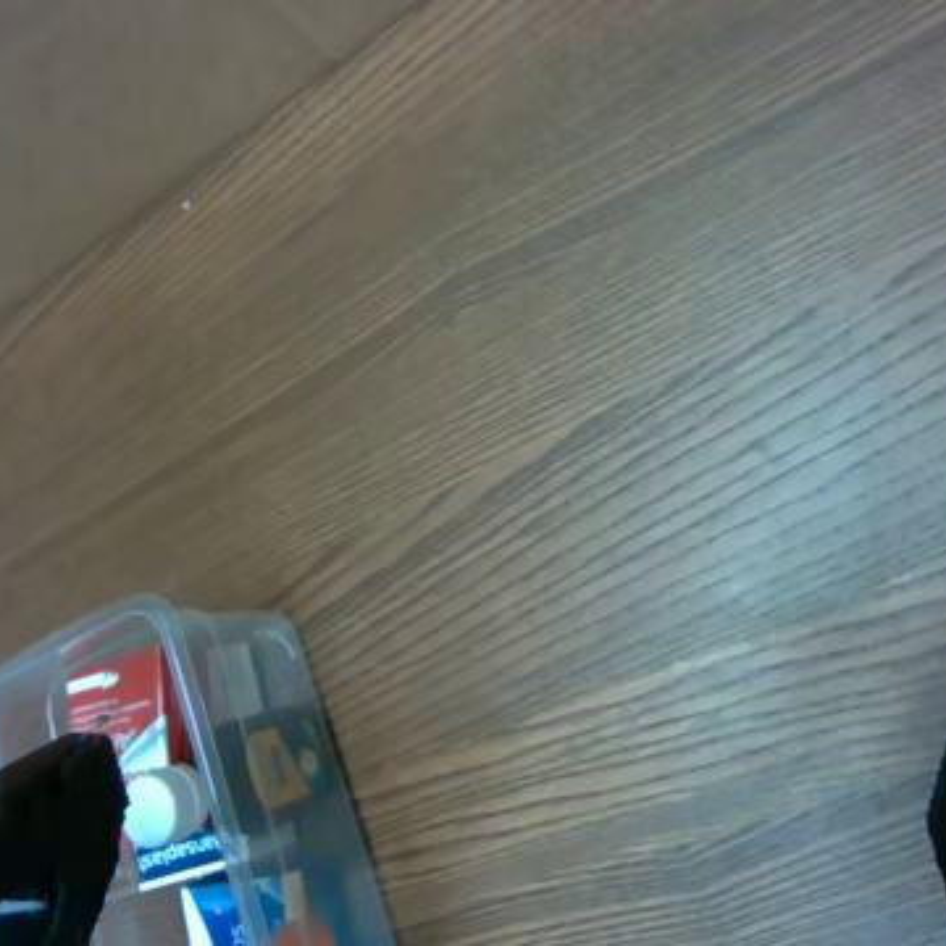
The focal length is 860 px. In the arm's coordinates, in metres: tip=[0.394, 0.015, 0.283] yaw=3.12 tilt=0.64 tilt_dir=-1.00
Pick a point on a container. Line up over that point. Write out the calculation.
Container: at (264, 758)
Where the gripper would land: (782, 607)
Gap right in the image ≈ -0.231 m
Gap up in the image ≈ -0.074 m
Image right, in the arm's axes = (cos(yaw), sin(yaw)) = (cos(3.12), sin(3.12)) = (-1.000, 0.022)
Image up, in the arm's axes = (-sin(yaw), cos(yaw)) = (-0.022, -1.000)
Move = gap right · image right + gap up · image up = -0.231 · (-1.000, 0.022) + (-0.074) · (-0.022, -1.000) = (0.233, 0.069) m
Target = tip + move = (0.394, 0.015) + (0.233, 0.069) = (0.627, 0.084) m
Distance to move = √(0.233² + 0.069²) = 0.243 m
Lined up before moving (within 0.02 m)? 0.243 ≥ 0.02, so no
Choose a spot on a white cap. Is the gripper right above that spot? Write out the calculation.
White cap: at (164, 792)
Where the gripper would land: (782, 607)
Gap right in the image ≈ -0.271 m
Gap up in the image ≈ -0.089 m
Image right, in the arm's axes = (cos(yaw), sin(yaw)) = (cos(3.12), sin(3.12)) = (-1.000, 0.022)
Image up, in the arm's axes = (-sin(yaw), cos(yaw)) = (-0.022, -1.000)
Move = gap right · image right + gap up · image up = -0.271 · (-1.000, 0.022) + (-0.089) · (-0.022, -1.000) = (0.273, 0.083) m
Target = tip + move = (0.394, 0.015) + (0.273, 0.083) = (0.667, 0.098) m
Distance to move = √(0.273² + 0.083²) = 0.285 m
Lined up (within 0.02 m)? 0.285 ≥ 0.02, so no
